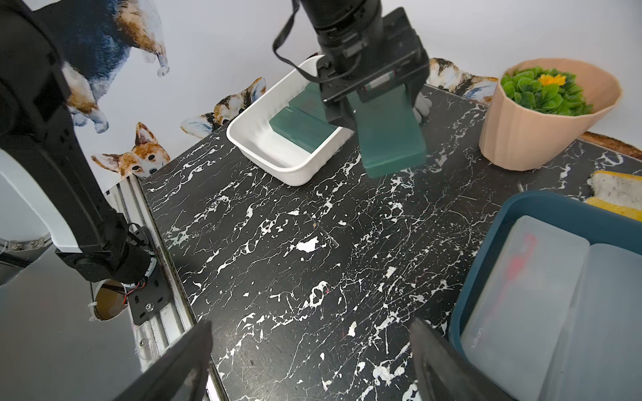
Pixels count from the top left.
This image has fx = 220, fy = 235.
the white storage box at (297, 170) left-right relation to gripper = left
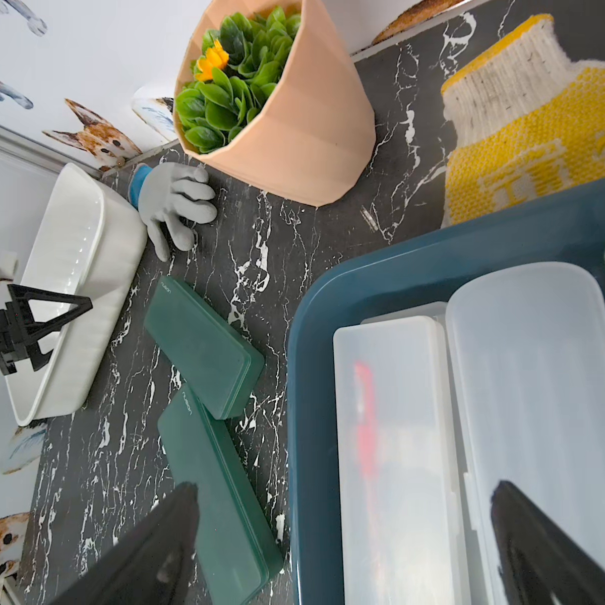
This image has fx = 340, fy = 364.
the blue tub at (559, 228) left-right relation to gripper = right
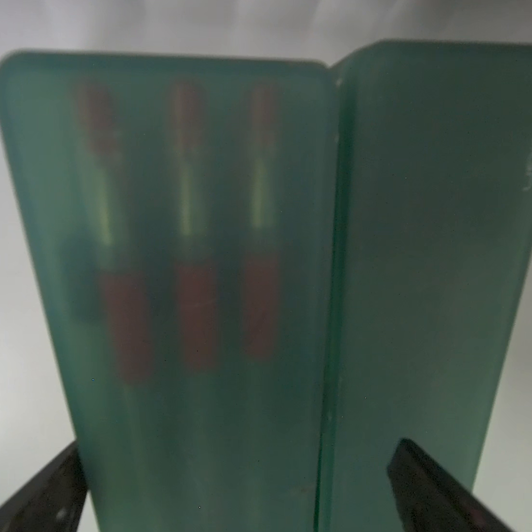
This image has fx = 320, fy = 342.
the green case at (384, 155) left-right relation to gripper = right
